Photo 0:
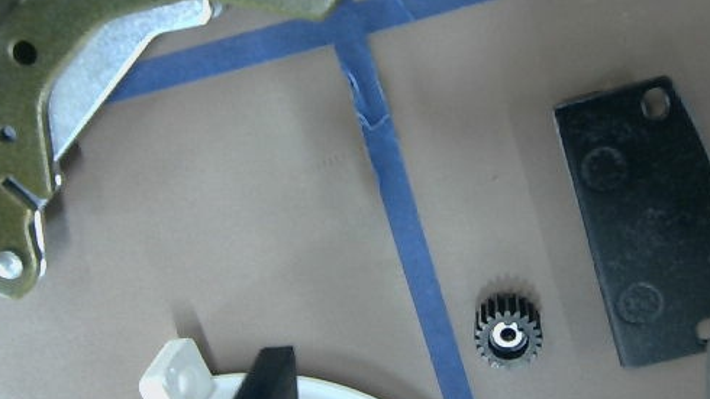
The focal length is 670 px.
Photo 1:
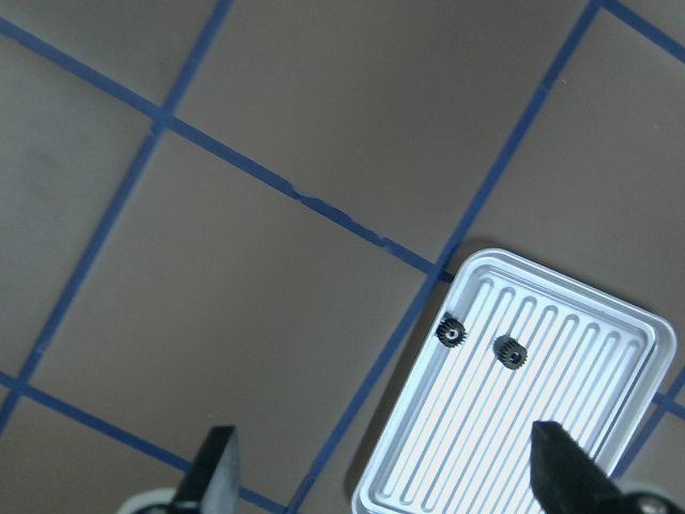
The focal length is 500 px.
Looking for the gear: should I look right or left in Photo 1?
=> Right.
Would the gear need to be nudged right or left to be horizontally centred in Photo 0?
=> Left.
